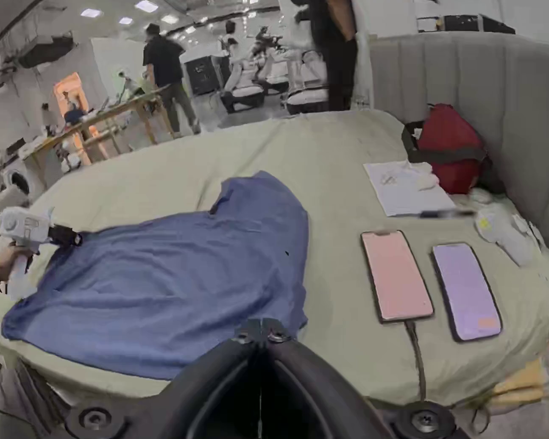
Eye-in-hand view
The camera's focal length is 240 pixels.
Operator: camera to point [408, 394] distance pls
Answer in inches. Tell me briefly.
Robot: Point [408, 394] lies at roughly 7.5 inches from the camera.
Operator: camera to point [155, 184] distance pls
Answer in inches. Tell me briefly.
Robot: Point [155, 184] lies at roughly 27.7 inches from the camera.
Operator: camera to point [98, 117] distance pls
Answer in inches. Tell me briefly.
Robot: Point [98, 117] lies at roughly 64.5 inches from the camera.
Operator: camera to point [102, 135] distance pls
Answer in inches. Tell me briefly.
Robot: Point [102, 135] lies at roughly 104.3 inches from the camera.
Operator: camera to point [233, 291] distance pls
Answer in inches. Tell me briefly.
Robot: Point [233, 291] lies at roughly 12.7 inches from the camera.
Operator: camera to point [176, 308] distance pls
Answer in inches. Tell me briefly.
Robot: Point [176, 308] lies at roughly 12.2 inches from the camera.
Operator: If you stretched a string from point [98, 117] straight to point [176, 308], how long would it be, in inches? Tell me briefly.
Robot: The estimated distance from point [176, 308] to point [98, 117] is 86.8 inches.
Operator: Give an estimate of the distance between point [408, 394] and point [233, 291]. Answer in inches. Tell me briefly.
Robot: The distance separating point [408, 394] and point [233, 291] is roughly 10.2 inches.
